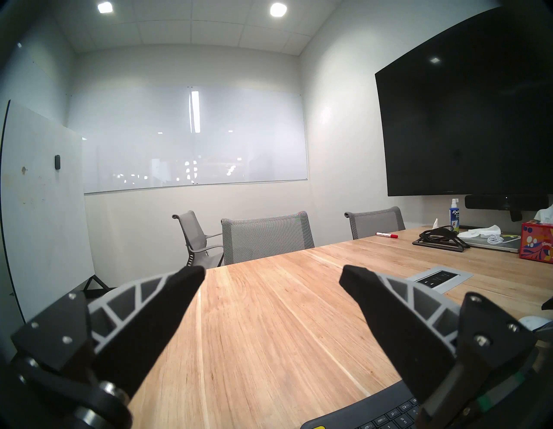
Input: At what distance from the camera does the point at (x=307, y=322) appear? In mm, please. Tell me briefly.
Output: The distance from the camera to the point at (x=307, y=322) is 410mm.
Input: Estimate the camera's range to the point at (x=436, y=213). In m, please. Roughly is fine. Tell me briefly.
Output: The point at (x=436, y=213) has a depth from the camera of 1.31m.
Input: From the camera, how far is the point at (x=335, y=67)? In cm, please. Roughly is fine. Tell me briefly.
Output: From the viewpoint of this photo, the point at (x=335, y=67) is 211cm away.
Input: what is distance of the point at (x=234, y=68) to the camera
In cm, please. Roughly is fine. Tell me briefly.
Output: Along the camera's viewing axis, the point at (x=234, y=68) is 256cm out.
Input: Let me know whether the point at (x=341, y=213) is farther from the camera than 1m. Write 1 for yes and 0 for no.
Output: 1
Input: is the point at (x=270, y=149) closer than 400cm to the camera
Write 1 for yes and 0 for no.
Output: 1
